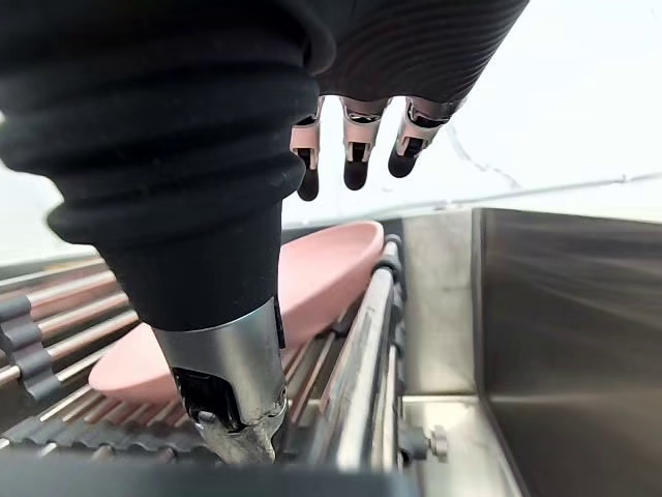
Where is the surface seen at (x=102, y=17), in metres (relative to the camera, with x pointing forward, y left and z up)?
(0.034, 0.024, 0.027)

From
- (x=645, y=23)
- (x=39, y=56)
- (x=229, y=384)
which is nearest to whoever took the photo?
(x=39, y=56)

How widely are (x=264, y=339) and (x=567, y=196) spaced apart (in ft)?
1.50

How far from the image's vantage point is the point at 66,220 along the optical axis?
47mm

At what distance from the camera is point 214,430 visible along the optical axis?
7.3cm

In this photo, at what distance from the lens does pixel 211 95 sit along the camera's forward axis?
0.133 ft

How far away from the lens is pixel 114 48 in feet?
0.12

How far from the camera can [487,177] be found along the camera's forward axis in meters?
0.40

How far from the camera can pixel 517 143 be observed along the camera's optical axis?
0.39 m

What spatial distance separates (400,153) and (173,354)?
0.14 m

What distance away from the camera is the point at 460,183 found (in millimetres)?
407

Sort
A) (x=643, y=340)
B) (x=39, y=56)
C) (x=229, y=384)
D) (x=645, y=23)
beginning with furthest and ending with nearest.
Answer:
(x=645, y=23)
(x=643, y=340)
(x=229, y=384)
(x=39, y=56)

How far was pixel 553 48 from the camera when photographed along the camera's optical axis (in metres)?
0.37

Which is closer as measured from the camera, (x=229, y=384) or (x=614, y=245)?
(x=229, y=384)

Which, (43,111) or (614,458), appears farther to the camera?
(614,458)

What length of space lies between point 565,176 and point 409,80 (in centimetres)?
41.8

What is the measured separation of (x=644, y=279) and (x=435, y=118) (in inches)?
3.56

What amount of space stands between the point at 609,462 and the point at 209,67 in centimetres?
19.4

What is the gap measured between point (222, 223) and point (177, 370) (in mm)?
37

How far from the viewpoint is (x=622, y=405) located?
120mm

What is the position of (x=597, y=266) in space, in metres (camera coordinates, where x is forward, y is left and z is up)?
(0.130, -0.115, -0.003)

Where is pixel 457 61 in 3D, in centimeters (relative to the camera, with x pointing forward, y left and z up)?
(6.8, -3.0, 4.3)

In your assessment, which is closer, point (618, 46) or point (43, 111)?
point (43, 111)
